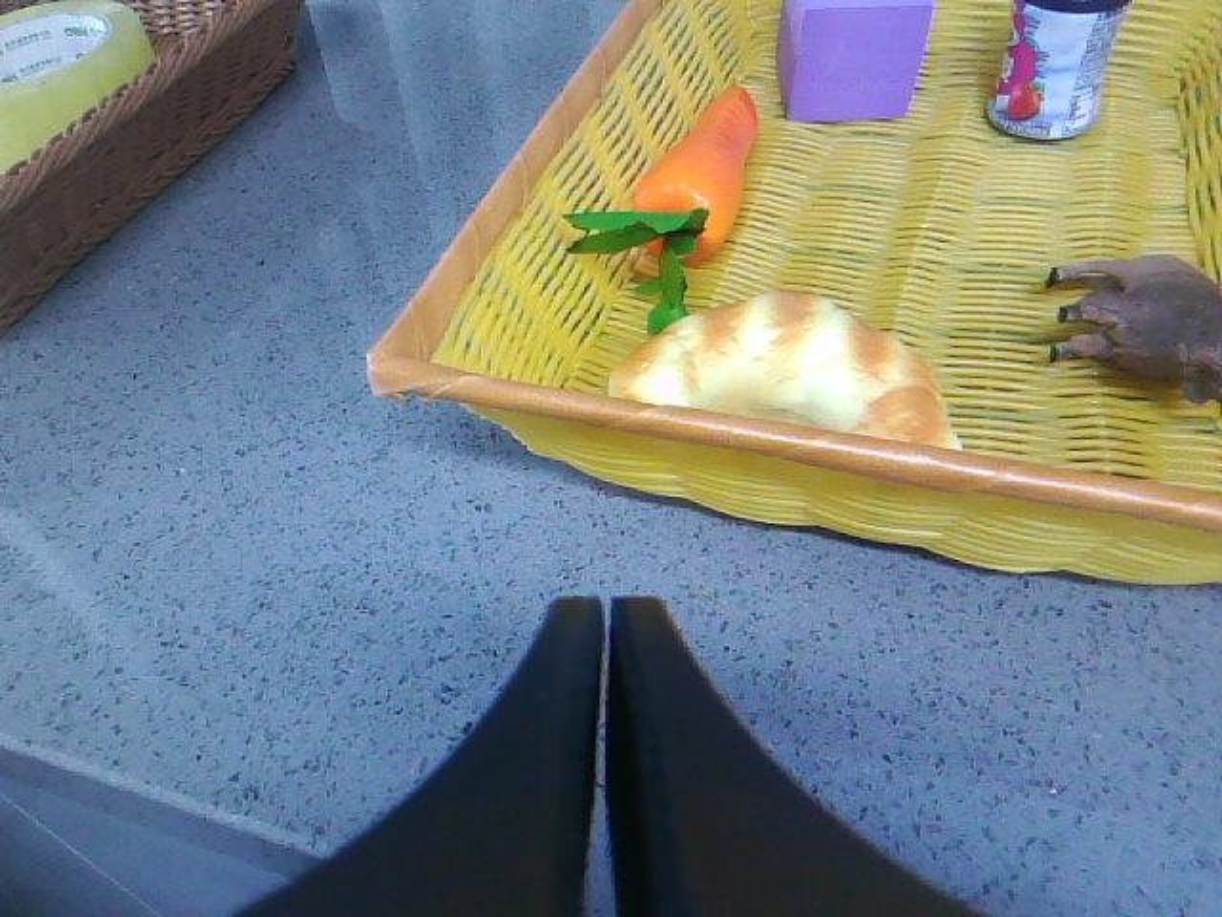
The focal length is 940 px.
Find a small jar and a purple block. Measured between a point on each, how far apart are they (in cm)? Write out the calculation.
Small jar: pixel (1054, 67), depth ≈ 41.2 cm
Purple block: pixel (850, 56), depth ≈ 43.4 cm
Offset across the image ≈ 8.4 cm
Depth offset = 43.4 − 41.2 = 2.2 cm
Straight-line distance = √(offset across the image² + depth offset²) = √(8.4² + 2.2²) = 8.7 cm
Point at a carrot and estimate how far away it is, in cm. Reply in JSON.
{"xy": [701, 167], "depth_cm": 37.7}
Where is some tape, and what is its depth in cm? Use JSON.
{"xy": [69, 52], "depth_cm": 47.9}
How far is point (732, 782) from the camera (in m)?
0.074
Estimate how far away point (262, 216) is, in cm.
45.9
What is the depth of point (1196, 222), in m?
0.388
